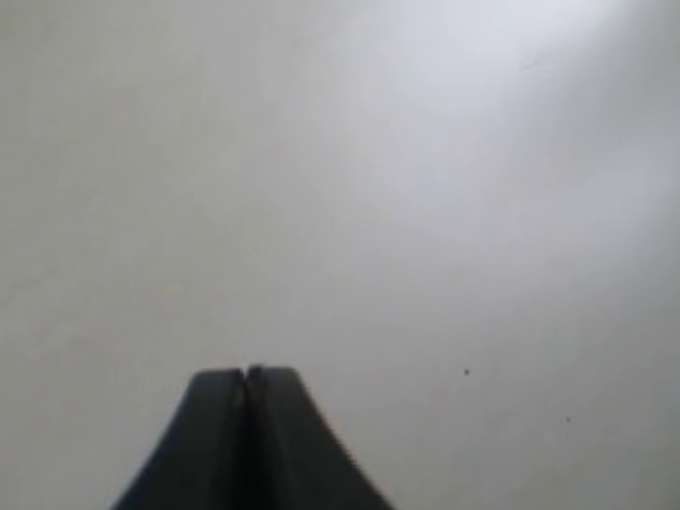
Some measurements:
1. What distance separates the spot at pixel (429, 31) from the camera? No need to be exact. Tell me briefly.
Close to 16 inches.
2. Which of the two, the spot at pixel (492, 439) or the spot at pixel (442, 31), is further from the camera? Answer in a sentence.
The farther one is the spot at pixel (442, 31).
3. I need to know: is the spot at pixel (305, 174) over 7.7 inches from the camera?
yes
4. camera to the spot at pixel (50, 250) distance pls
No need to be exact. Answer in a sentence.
It's 11 inches away.
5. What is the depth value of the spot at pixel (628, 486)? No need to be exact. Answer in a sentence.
The depth is 12 inches.
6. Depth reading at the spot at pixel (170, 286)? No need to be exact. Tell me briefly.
Approximately 11 inches.
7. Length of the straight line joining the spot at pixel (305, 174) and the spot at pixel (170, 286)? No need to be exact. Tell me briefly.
~3 inches
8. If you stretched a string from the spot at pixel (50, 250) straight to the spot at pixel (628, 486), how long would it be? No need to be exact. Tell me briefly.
Around 8 inches, point to point.
